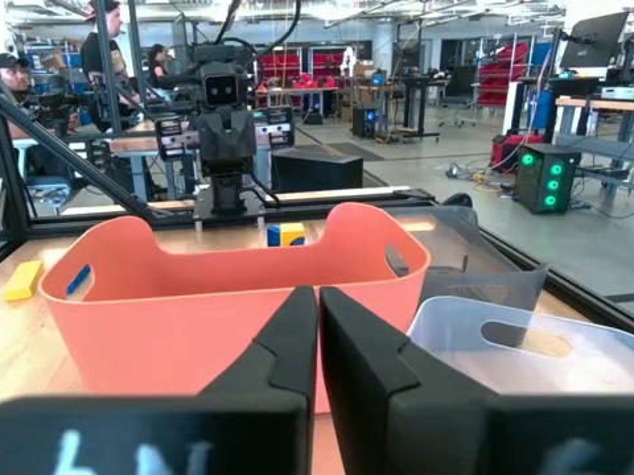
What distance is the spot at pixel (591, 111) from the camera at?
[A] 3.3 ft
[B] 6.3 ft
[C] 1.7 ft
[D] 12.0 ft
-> [D] 12.0 ft
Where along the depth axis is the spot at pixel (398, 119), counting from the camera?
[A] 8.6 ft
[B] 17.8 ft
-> [B] 17.8 ft
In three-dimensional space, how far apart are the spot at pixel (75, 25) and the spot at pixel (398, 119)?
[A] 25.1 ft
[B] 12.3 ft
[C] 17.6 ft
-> [B] 12.3 ft
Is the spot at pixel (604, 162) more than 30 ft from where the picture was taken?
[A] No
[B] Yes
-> [A] No
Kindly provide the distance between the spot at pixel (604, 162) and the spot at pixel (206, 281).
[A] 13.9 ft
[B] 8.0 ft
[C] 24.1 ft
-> [A] 13.9 ft
